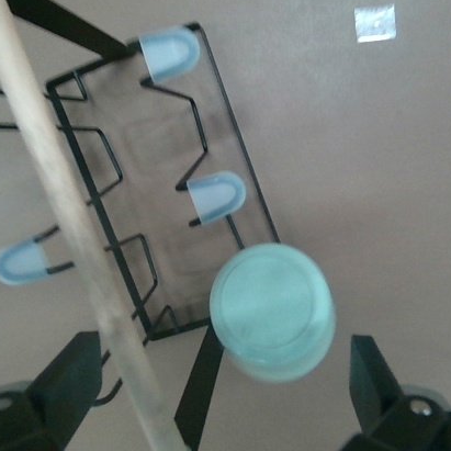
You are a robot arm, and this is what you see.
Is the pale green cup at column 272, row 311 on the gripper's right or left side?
Right

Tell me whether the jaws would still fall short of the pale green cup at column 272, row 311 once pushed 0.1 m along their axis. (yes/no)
No

